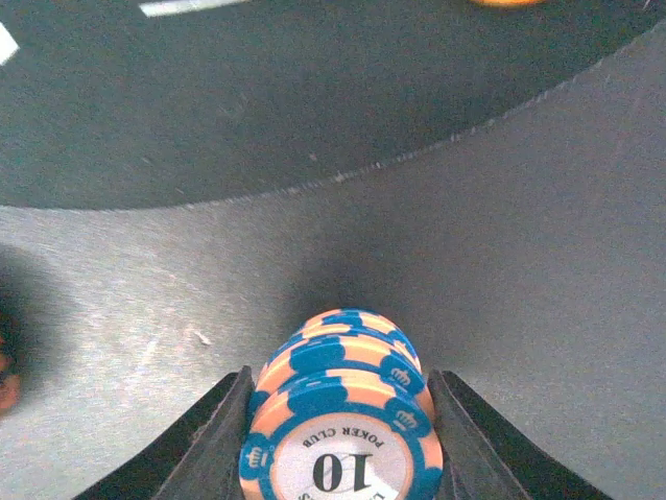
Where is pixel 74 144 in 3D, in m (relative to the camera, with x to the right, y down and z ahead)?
(-0.064, -0.026, 0.100)

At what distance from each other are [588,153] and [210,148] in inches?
3.85

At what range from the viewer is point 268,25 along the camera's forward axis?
0.10m

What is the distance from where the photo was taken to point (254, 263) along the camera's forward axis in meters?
0.11

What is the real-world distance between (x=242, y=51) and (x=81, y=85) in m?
0.04

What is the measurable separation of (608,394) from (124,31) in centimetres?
16.6

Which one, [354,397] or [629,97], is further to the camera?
[629,97]

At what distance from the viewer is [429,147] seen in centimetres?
10.4

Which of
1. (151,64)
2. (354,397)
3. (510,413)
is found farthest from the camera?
(510,413)

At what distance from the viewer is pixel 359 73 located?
99mm

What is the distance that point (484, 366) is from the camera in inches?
4.71

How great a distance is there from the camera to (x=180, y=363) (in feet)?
0.38

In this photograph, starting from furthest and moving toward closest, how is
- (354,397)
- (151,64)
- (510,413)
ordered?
(510,413) > (151,64) > (354,397)

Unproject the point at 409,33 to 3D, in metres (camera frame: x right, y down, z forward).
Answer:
(0.018, -0.052, 0.097)

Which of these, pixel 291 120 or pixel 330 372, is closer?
pixel 330 372

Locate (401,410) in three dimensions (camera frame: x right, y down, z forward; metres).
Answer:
(0.013, 0.030, 0.077)

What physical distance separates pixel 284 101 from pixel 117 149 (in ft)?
0.14

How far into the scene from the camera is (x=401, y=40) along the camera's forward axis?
97 millimetres

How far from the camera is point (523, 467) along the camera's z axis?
0.05 metres

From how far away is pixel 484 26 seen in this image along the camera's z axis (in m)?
0.10

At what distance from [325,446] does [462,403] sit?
0.03 metres

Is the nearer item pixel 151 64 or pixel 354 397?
pixel 354 397

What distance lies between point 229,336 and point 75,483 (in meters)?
0.07
